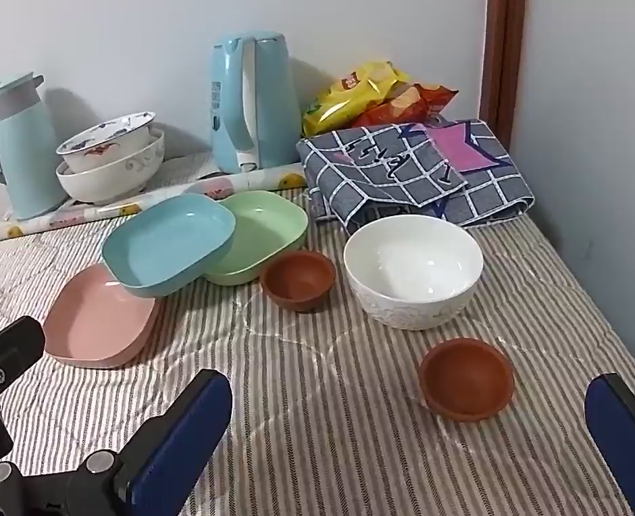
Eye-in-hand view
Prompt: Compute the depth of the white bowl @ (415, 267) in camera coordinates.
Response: It's roughly 39.8 centimetres from the lens.

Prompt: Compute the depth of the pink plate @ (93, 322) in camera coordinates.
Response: It's roughly 41.5 centimetres from the lens.

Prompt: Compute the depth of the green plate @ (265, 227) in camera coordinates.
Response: It's roughly 51.9 centimetres from the lens.

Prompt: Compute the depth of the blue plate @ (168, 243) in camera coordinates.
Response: It's roughly 45.1 centimetres from the lens.

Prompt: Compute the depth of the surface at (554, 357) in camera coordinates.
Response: It's roughly 31.9 centimetres from the lens.

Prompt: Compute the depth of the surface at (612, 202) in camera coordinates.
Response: It's roughly 45.4 centimetres from the lens.

